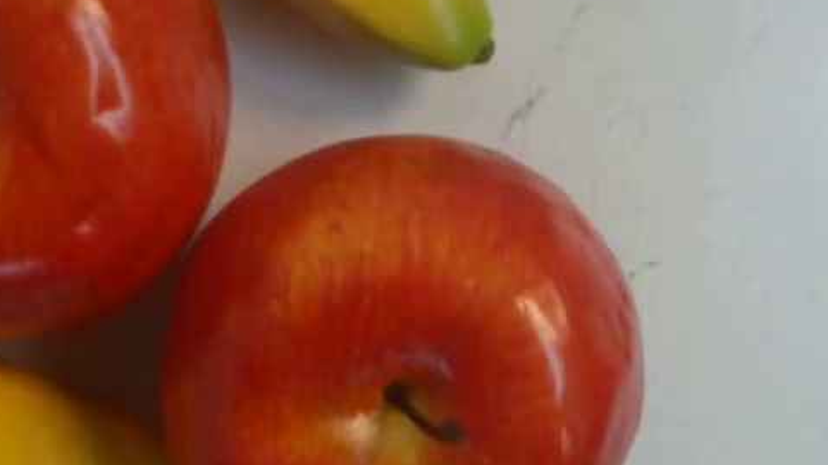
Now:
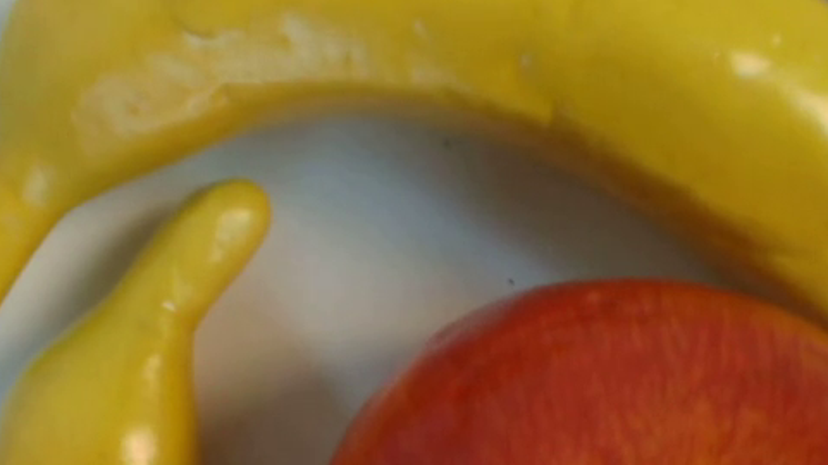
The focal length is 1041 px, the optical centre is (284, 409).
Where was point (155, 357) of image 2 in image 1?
out of view
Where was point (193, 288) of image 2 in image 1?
out of view
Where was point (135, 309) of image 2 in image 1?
out of view
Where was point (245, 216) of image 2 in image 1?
out of view
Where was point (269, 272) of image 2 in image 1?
out of view
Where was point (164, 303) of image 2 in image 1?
out of view
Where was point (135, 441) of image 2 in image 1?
out of view
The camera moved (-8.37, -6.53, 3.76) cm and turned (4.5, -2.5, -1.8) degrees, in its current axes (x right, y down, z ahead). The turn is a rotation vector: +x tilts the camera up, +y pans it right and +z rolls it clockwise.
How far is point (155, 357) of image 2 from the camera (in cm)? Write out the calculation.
Same point in image 1: out of view, so can't triangulate
Depth ≈ 15.9 cm
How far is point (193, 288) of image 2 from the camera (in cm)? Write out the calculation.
Same point in image 1: out of view, so can't triangulate
Depth ≈ 16.1 cm
